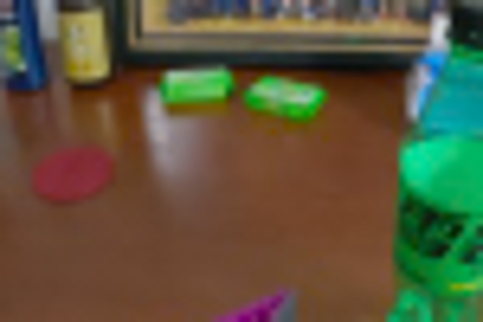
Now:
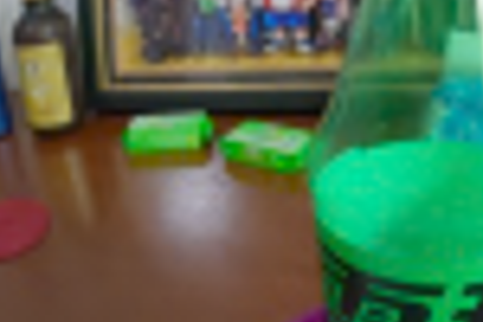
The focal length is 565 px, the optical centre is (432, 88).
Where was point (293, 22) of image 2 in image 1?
out of view
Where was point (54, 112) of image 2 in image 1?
[93, 68]
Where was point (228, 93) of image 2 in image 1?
[244, 51]
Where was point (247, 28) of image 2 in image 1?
out of view
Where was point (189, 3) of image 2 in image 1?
out of view
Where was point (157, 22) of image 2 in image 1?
out of view
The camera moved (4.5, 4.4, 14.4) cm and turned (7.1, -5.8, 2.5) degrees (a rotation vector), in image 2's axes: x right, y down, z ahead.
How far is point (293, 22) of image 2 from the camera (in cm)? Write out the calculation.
In image 1: out of view, so can't triangulate
Estimated depth ≈ 57.5 cm
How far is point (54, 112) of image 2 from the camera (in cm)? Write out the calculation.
In image 1: (93, 68)
Lens distortion: too large to triangulate
Estimated depth ≈ 49.6 cm
